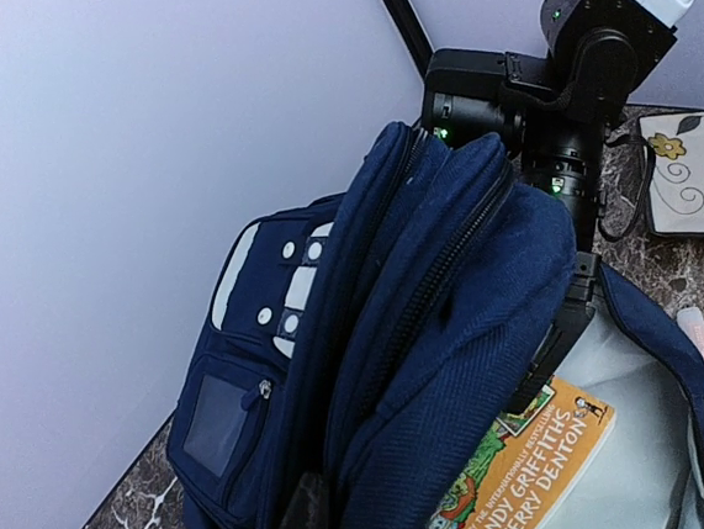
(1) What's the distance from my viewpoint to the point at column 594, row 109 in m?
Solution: 0.196 meters.
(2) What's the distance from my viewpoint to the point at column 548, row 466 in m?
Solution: 0.220 meters.
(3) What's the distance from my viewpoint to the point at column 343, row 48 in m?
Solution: 0.614 meters.
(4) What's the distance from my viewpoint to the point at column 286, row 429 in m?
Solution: 0.090 meters.
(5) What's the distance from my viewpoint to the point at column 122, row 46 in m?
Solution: 0.400 meters.
